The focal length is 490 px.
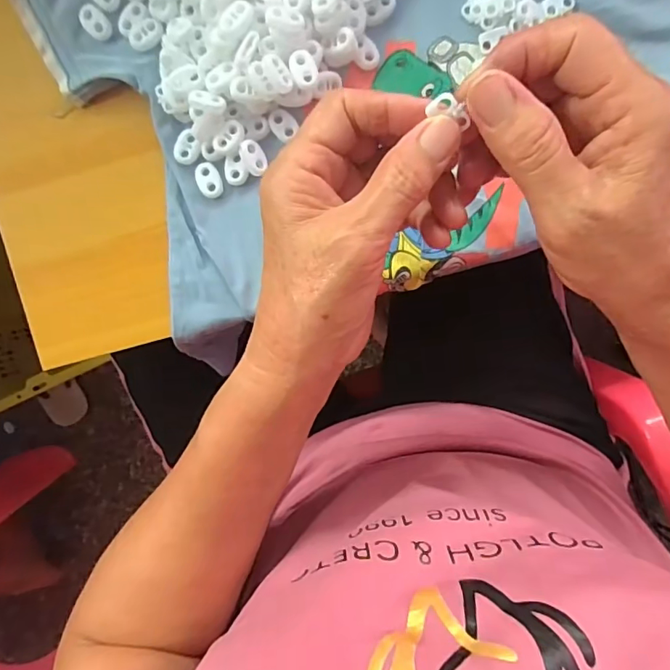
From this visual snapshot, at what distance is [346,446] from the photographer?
0.38 metres

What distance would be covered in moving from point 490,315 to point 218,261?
0.31m

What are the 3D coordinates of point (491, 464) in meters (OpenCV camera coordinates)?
(0.101, 0.084, 0.323)

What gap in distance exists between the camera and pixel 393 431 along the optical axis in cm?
38.6

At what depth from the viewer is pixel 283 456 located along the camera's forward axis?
0.823ft

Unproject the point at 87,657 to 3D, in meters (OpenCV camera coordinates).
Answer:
(-0.131, 0.170, 0.255)

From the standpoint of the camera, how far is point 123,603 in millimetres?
261

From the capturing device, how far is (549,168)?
184 mm

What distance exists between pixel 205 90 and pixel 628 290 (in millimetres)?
249

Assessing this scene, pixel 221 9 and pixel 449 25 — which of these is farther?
pixel 449 25

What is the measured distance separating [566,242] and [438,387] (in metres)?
0.34

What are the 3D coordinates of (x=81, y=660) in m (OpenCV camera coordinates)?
(-0.134, 0.172, 0.255)

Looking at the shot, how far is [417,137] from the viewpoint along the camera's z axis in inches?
7.67

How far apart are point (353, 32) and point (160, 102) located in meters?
0.12

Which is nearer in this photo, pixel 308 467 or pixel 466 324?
pixel 308 467

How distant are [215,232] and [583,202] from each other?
21.2 centimetres

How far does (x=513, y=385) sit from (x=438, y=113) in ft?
1.18

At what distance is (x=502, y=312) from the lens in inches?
19.91

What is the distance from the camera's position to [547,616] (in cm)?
18.6

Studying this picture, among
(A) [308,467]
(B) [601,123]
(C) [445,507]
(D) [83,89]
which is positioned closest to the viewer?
(B) [601,123]

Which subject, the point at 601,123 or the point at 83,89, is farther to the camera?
the point at 83,89

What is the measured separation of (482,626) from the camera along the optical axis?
190 millimetres

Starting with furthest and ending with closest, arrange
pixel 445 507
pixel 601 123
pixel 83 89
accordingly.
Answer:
1. pixel 83 89
2. pixel 445 507
3. pixel 601 123
